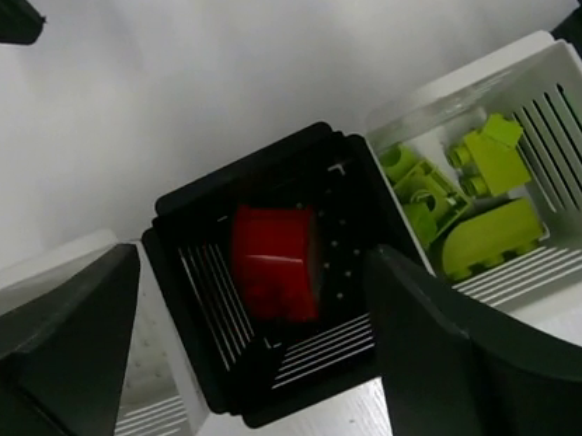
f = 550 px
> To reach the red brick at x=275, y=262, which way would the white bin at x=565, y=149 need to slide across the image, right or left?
Left.
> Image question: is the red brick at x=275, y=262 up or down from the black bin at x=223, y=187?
Down.
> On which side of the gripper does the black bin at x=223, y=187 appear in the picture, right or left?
Left.
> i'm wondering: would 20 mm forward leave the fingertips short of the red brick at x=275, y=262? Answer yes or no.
Yes.
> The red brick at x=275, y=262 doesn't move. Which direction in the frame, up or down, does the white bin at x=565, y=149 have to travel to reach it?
Down.
